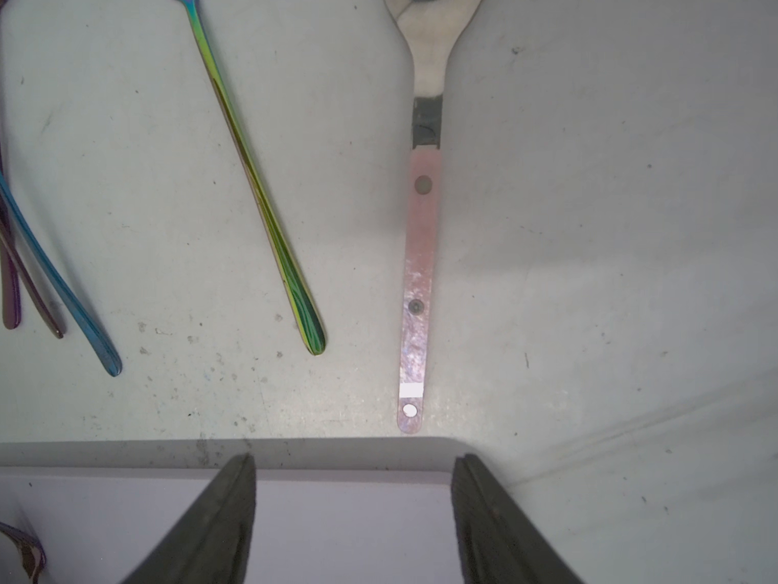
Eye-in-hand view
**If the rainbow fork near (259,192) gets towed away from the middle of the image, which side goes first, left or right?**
left

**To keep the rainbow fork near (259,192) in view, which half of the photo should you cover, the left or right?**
right

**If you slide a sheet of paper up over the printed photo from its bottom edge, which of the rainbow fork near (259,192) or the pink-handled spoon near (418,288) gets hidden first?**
the pink-handled spoon

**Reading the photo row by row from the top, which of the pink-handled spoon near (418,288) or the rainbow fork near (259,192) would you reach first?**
the rainbow fork

